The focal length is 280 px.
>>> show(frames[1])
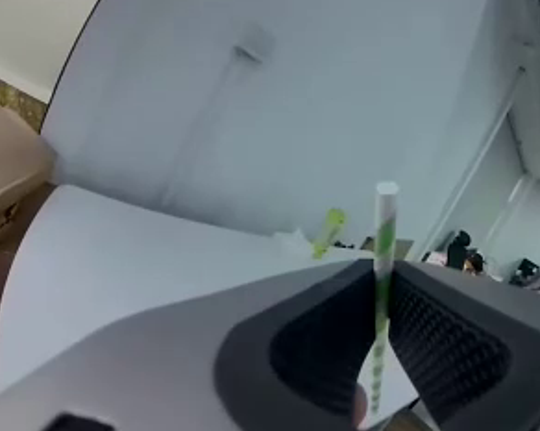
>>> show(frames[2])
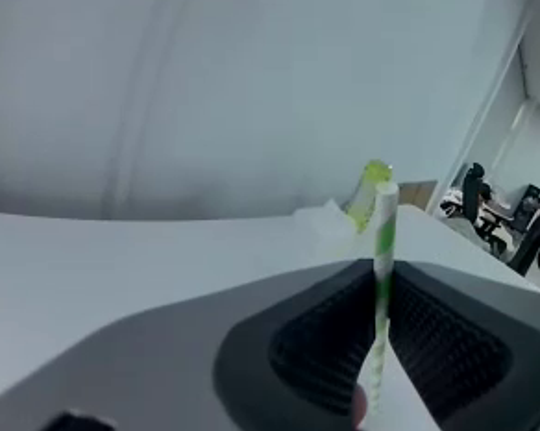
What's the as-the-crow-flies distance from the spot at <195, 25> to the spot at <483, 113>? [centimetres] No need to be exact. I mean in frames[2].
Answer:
193 cm
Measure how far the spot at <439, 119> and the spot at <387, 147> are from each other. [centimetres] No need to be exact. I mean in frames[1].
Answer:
42 cm
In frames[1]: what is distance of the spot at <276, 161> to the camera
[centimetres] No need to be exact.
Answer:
94 cm
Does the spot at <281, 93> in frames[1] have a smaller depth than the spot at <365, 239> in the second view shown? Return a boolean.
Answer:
false
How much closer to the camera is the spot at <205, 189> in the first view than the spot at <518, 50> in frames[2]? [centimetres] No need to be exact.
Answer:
110 cm
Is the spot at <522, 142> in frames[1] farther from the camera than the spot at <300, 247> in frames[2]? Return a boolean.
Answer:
true
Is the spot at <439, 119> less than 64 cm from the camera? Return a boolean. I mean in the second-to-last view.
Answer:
false
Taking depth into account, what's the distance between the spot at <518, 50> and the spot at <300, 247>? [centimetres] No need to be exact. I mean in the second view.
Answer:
370 cm
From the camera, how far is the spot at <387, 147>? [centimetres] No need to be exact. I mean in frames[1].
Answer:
116 cm
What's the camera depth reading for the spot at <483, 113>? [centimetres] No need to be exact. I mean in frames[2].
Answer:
145 cm
